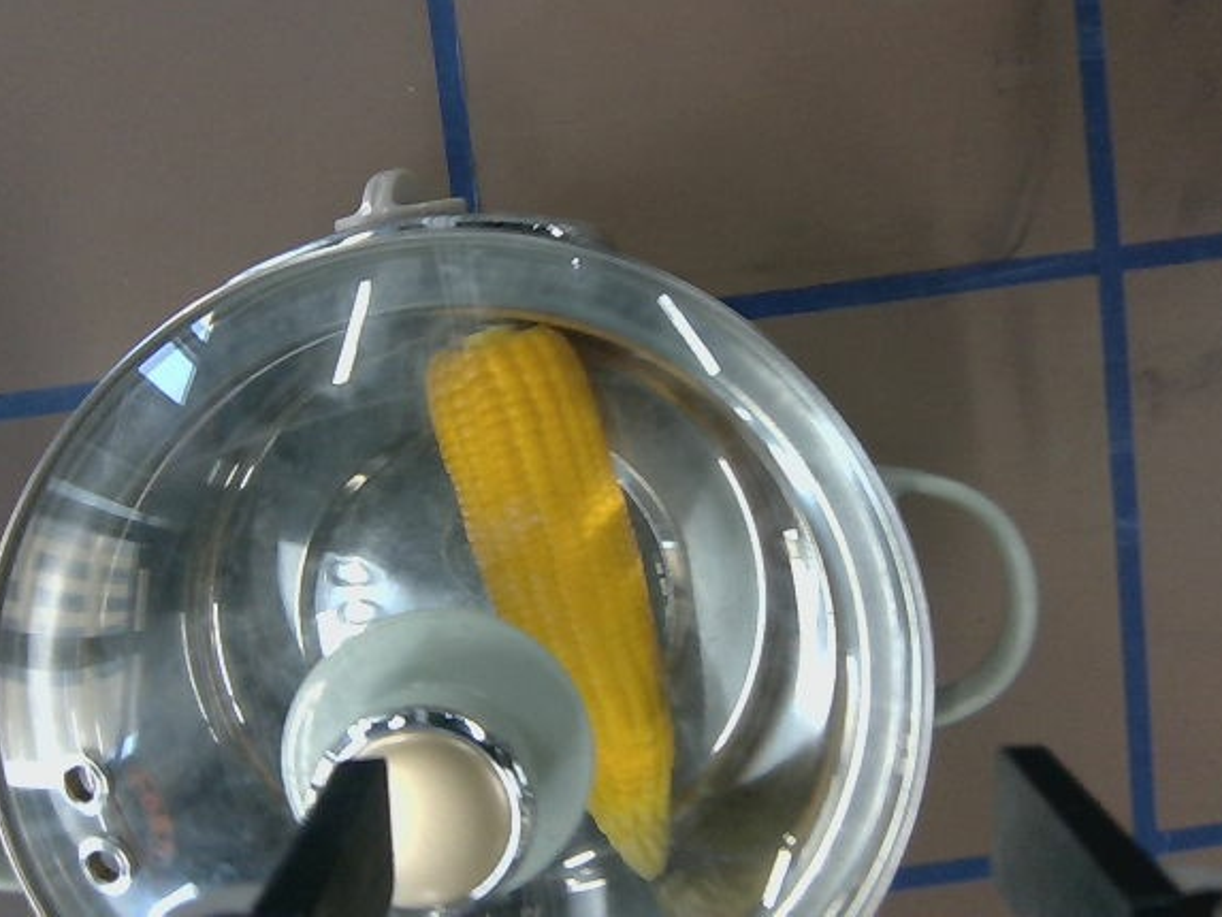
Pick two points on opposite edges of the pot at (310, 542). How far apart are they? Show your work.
Real span ≈ 26.3 cm
Opposite edges: (3, 544), (1022, 544)
Span in the image = 1022 − 3 = 1019 px
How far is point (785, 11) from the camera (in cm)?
36.6
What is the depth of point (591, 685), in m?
0.29
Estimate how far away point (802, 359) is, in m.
0.38
